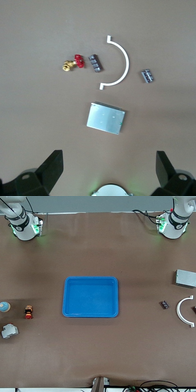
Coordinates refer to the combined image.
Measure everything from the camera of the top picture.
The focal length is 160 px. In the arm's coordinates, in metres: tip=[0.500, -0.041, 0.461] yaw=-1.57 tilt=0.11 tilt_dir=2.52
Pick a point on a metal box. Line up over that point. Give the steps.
Metal box: at (105, 118)
Going straight down, the gripper lands at: (124, 94)
Gap right in the picture ≈ -0.072 m
Gap up in the picture ≈ -0.086 m
Picture right, in the arm's axes = (cos(yaw), sin(yaw)) = (cos(-1.57), sin(-1.57)) = (0.001, -1.000)
Picture up, in the arm's axes = (-sin(yaw), cos(yaw)) = (1.000, 0.001)
Move = gap right × picture right + gap up × picture up = -0.072 × (0.001, -1.000) + (-0.086) × (1.000, 0.001) = (-0.086, 0.072) m
Target = tip + move = (0.500, -0.041) + (-0.086, 0.072) = (0.414, 0.031) m
Length of the move = √((-0.086)² + 0.072²) = 0.112 m
Lined up already (within 0.02 m)? 0.112 ≥ 0.02, so no
